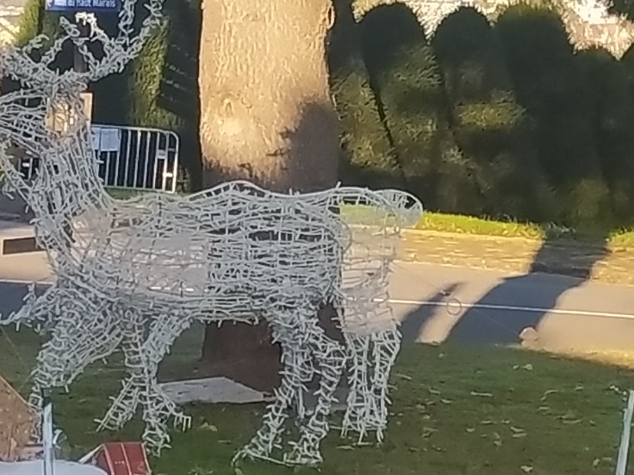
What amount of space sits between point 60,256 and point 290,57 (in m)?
2.49

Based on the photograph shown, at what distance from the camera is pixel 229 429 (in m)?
10.5

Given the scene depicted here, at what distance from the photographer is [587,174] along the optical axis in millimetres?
28118

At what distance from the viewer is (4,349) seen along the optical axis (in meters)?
13.6

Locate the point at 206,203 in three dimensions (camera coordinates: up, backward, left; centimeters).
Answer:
(15, -932, 48)

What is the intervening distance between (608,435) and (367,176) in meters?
16.9

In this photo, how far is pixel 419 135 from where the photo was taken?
27620mm

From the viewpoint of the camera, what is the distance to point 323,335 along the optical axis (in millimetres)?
9674

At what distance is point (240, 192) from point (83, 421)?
5.95 feet

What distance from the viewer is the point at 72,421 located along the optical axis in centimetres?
1060

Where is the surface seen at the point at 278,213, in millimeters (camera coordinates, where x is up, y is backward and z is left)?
(105, -9346, 166)

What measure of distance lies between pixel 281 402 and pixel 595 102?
19.7 m

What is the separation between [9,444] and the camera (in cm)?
866

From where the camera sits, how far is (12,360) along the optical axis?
42.5 ft

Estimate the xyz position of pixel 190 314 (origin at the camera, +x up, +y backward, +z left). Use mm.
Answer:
(-333, -9276, 547)

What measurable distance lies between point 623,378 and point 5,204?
43.8ft

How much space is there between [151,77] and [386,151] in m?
3.14

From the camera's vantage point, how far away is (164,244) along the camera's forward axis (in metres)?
9.29
